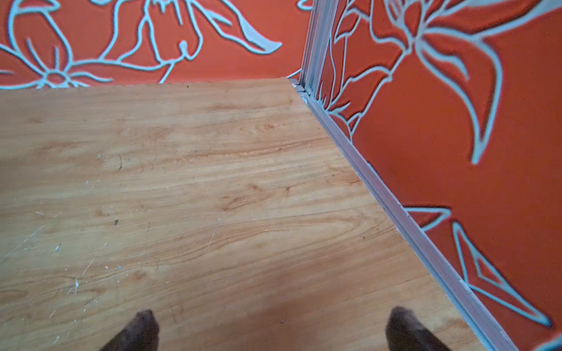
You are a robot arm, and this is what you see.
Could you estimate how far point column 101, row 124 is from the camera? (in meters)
It's roughly 0.33 meters from the lens.
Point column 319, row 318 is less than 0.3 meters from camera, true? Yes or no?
Yes
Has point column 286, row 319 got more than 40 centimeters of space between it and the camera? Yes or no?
No
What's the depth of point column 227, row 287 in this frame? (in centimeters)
Somewhere near 20 centimeters.
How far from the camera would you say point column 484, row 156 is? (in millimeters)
259 millimeters or so.
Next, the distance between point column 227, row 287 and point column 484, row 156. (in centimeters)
Around 29 centimeters.
